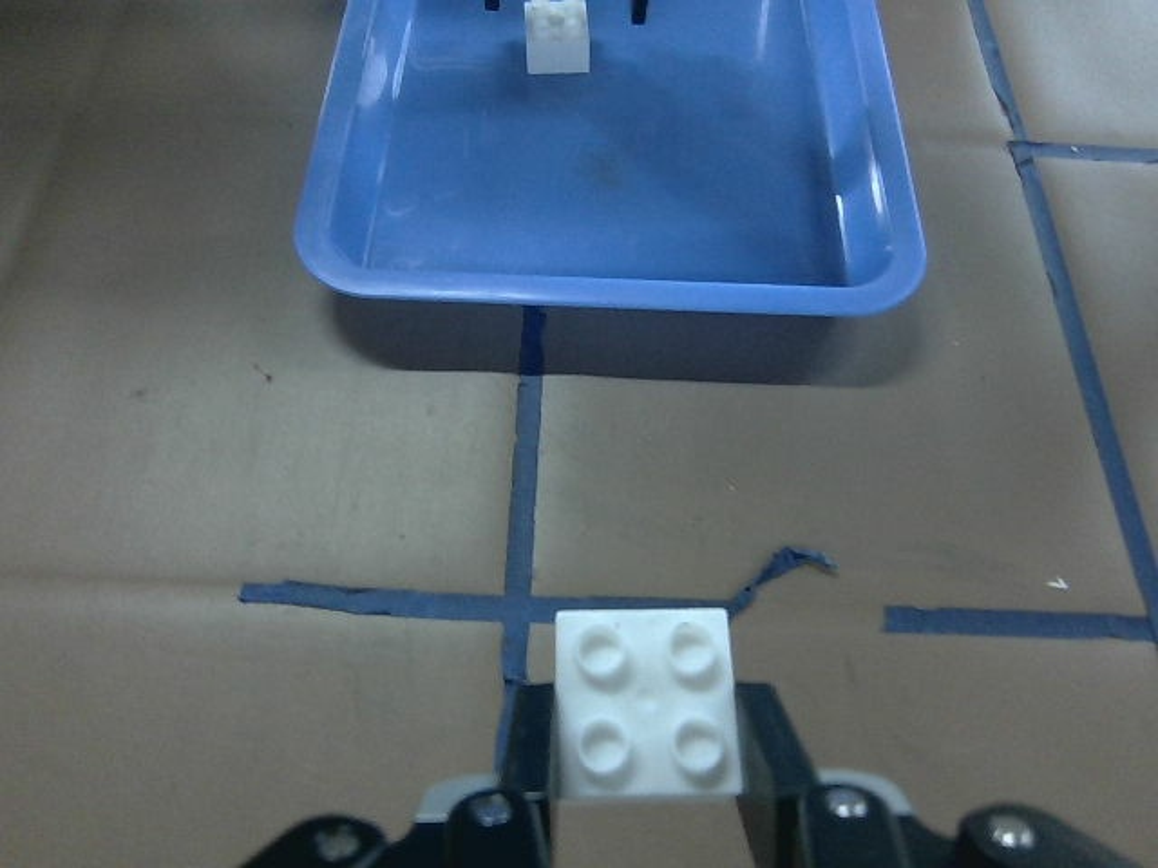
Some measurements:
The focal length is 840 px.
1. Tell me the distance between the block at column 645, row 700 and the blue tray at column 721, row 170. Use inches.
approximately 12.8 in
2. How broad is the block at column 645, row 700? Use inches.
approximately 1.2 in
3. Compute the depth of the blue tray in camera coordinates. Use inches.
approximately 16.2 in
